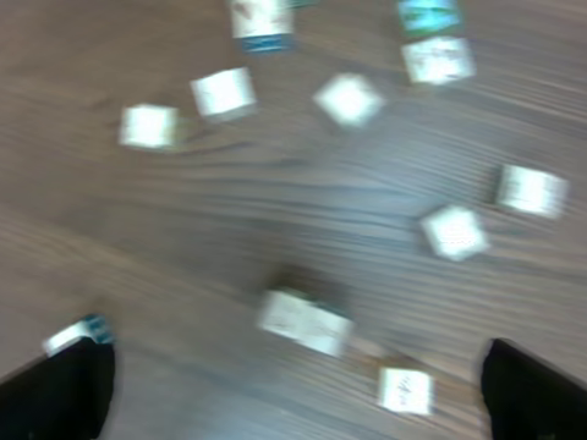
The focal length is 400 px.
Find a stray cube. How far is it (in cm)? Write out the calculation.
Position in the image: (532, 193)
Edges: (528, 213), (537, 171)
Span in the image = √((537 − 528)² + (213 − 171)²) = 43 px
Physical span ≈ 3.1 cm
Distance = focal length × physical span / span in the image = 400 × 3.1 / 43 = 28.8 cm
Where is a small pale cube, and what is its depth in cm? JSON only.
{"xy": [450, 225], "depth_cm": 29.2}
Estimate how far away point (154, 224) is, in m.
0.339
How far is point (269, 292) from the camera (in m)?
0.331
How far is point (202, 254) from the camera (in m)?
0.336
